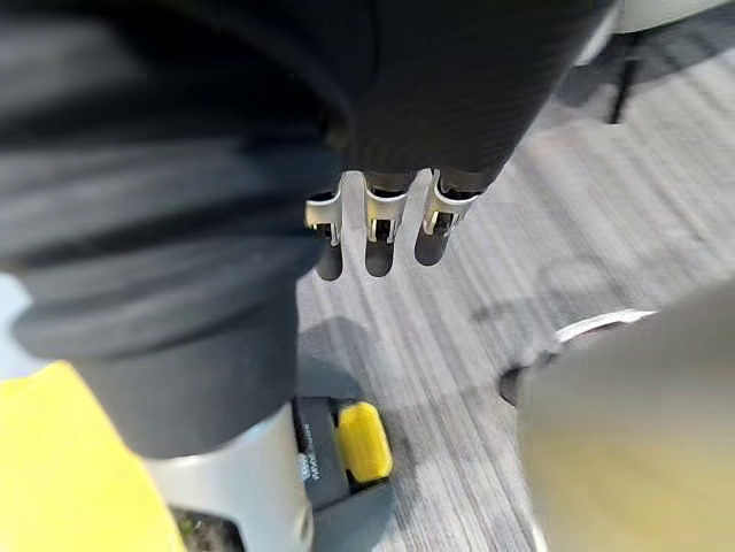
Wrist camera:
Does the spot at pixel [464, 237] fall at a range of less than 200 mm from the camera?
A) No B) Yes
A
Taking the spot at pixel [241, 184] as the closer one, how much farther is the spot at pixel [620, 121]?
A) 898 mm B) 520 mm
B
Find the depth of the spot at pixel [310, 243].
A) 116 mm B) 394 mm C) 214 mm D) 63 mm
D
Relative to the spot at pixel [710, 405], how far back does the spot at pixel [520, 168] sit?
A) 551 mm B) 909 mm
A
